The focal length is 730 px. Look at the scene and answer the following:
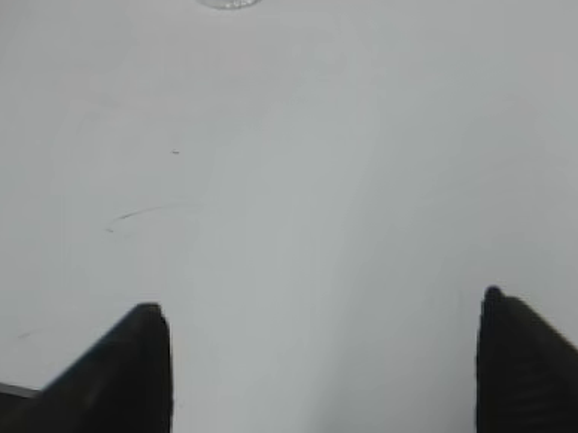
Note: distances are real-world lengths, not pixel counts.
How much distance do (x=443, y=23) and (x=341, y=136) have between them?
0.110 meters

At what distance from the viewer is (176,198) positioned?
15.18 inches

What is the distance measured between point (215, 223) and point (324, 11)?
16.8 centimetres

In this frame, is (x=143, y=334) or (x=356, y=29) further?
(x=356, y=29)

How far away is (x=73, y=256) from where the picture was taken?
370mm

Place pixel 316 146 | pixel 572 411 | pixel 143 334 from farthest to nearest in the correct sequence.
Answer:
pixel 316 146 > pixel 143 334 > pixel 572 411

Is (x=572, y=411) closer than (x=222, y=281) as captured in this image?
Yes

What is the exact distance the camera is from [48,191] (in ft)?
1.291

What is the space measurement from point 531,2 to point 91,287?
1.027 ft

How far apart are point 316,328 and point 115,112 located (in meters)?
0.177

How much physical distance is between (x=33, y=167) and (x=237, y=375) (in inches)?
6.56

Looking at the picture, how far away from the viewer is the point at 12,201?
1.283ft

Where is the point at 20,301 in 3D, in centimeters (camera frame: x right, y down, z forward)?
(-12.7, 4.0, 35.8)

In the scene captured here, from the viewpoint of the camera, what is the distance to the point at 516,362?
0.104m

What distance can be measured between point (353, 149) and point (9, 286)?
18.6 cm

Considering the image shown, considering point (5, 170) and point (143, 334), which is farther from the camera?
point (5, 170)

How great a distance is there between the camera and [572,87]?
41.0 centimetres

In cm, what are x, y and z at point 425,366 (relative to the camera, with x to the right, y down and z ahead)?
(6.1, 6.7, 32.7)

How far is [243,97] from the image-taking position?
42.3cm

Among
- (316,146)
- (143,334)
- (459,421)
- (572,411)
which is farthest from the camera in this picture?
(316,146)

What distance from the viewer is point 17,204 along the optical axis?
1.279 feet

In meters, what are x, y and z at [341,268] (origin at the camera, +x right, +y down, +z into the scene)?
(0.026, 0.025, 0.357)

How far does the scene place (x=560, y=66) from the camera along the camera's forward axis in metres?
0.420
